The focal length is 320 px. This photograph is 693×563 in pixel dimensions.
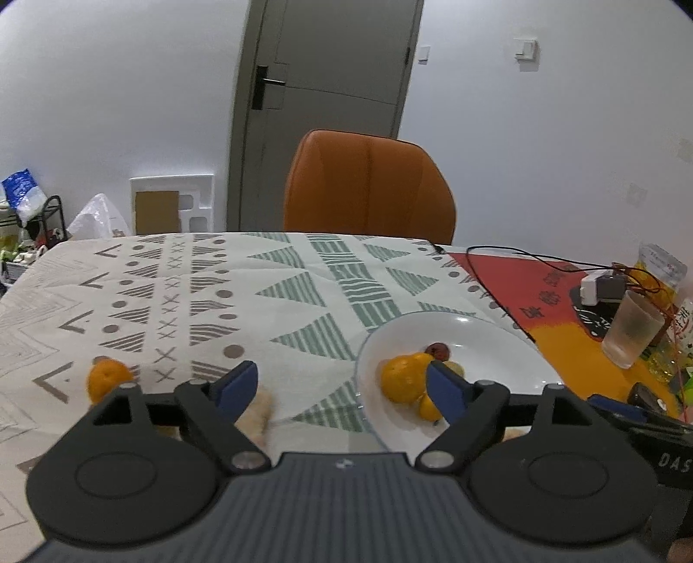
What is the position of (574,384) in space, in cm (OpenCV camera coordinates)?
(28.2, 11.6, 30.5)

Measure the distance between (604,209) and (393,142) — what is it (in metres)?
0.604

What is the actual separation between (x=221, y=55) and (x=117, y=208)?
0.931m

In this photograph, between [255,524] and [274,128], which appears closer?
[255,524]

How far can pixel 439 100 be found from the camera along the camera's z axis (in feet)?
4.061

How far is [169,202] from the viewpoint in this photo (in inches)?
54.67

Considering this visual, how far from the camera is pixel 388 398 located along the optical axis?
242 millimetres

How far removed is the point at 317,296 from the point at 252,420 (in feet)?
0.595

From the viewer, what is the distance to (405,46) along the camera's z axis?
52.59 inches

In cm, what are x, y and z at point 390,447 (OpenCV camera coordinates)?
(2.9, 9.7, 17.9)

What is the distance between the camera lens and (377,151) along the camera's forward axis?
0.771 m

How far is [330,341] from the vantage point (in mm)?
304

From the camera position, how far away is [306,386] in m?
0.253

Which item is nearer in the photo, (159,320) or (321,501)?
(321,501)

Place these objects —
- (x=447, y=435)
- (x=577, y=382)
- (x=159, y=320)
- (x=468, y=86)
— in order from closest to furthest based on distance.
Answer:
1. (x=447, y=435)
2. (x=159, y=320)
3. (x=577, y=382)
4. (x=468, y=86)

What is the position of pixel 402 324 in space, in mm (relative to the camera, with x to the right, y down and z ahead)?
(54, 32, 290)

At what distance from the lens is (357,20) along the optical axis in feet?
3.935

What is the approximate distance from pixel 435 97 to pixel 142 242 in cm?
139.4

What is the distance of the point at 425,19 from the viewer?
1206mm

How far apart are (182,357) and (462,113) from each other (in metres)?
1.329

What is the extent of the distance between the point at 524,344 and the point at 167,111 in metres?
1.640

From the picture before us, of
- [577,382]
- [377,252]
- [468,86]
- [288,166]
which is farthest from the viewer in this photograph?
[288,166]

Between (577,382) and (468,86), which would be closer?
(577,382)
